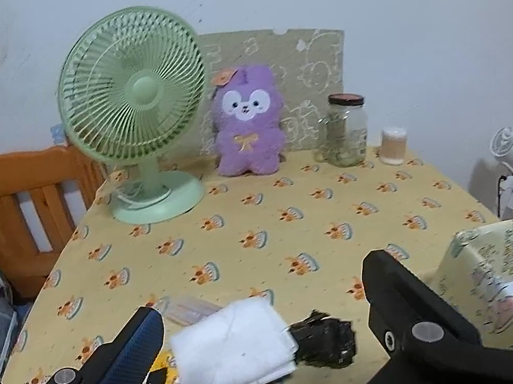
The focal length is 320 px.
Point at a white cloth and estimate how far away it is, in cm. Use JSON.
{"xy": [241, 347], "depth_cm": 21.6}
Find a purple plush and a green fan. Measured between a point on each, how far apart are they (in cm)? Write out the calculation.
Purple plush: at (247, 106), depth ≈ 57.0 cm
Green fan: at (132, 80), depth ≈ 32.9 cm
Difference in the image plane ≈ 12.2 cm
Depth difference = 57.0 - 32.9 = 24.1 cm
Distance = sqrt(difference in the image plane^2 + depth difference^2) = sqrt(12.2^2 + 24.1^2) = 27.0 cm
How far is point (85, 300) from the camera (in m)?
0.324
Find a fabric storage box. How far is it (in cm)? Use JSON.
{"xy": [510, 247], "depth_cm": 27.5}
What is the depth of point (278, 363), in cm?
21.0
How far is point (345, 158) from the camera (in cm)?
63.1
